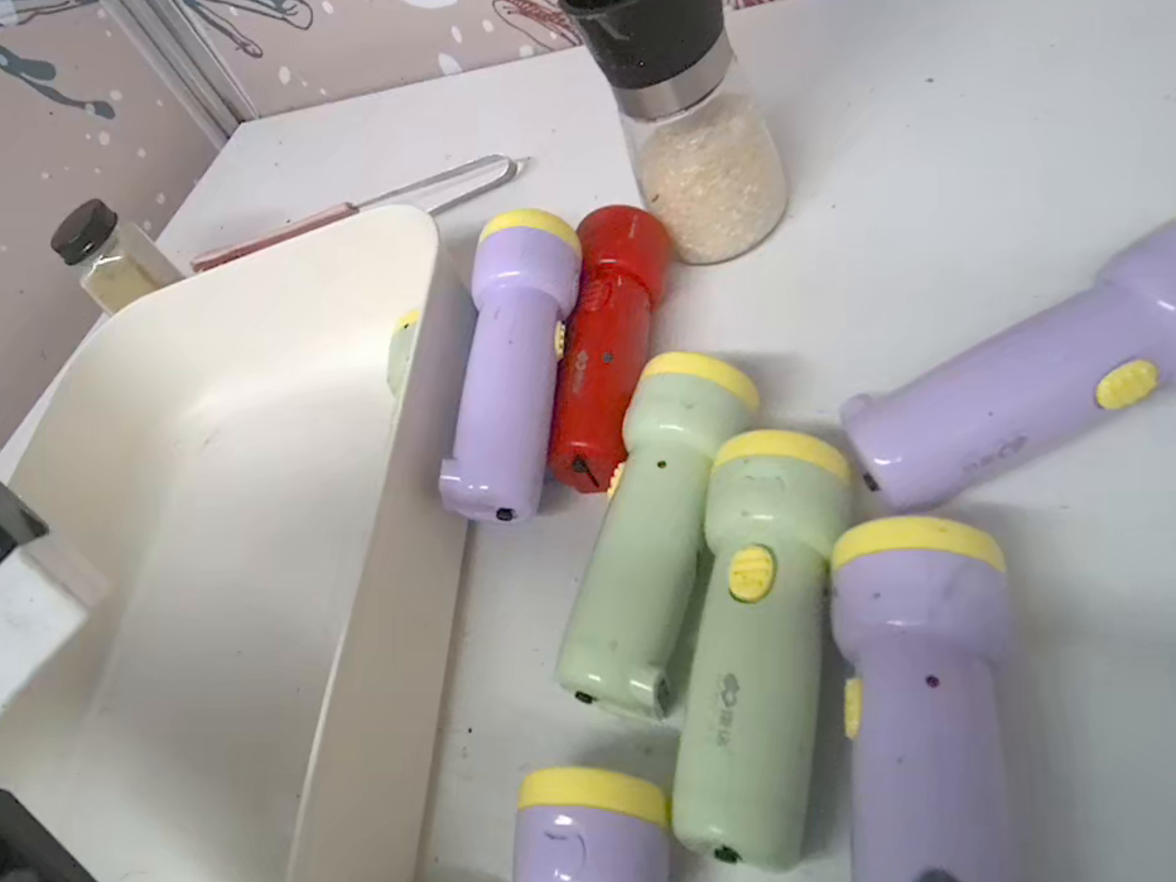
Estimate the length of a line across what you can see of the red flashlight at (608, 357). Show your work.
True span ≈ 12.4 cm
Opposite edges: (591, 492), (629, 207)
Span in the image = √((629 − 591)² + (492 − 207)²) = 288 px
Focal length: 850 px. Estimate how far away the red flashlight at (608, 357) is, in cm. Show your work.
Distance = focal length × true span ÷ span in the image = 850 × 12.4 ÷ 288 = 36.6 cm
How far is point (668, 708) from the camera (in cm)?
28.9
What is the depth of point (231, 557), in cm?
44.1
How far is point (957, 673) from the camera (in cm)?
22.0
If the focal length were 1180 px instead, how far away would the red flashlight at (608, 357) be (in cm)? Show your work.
Distance = focal length × true span ÷ span in the image = 1180 × 12.4 ÷ 288 = 50.8 cm
